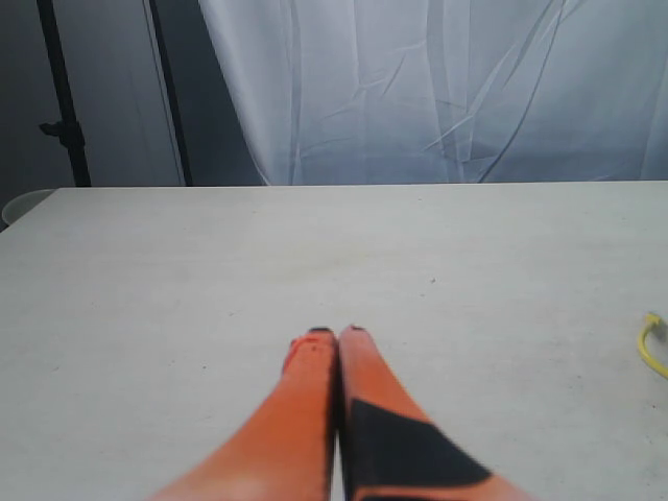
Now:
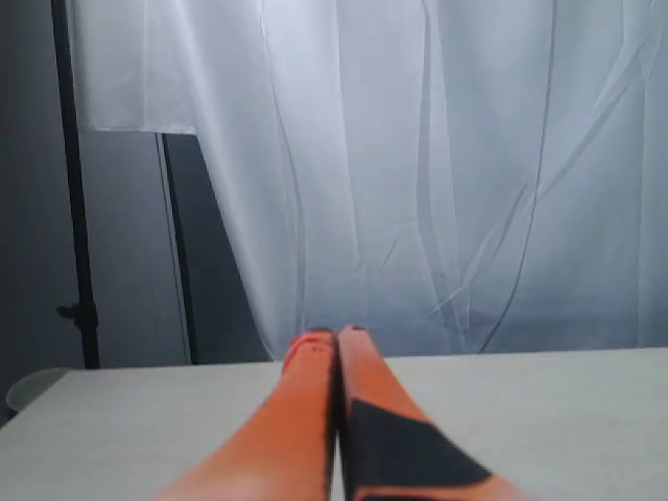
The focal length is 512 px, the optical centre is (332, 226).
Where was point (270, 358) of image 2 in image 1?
[265, 183]
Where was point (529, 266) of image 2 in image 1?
[541, 95]
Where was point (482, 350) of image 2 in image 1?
[482, 180]
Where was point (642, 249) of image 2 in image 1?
[664, 79]
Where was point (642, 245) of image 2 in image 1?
[665, 75]
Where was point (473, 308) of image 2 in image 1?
[475, 140]
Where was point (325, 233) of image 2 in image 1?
[323, 52]
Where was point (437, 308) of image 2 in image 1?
[439, 139]
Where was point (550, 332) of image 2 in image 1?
[552, 166]
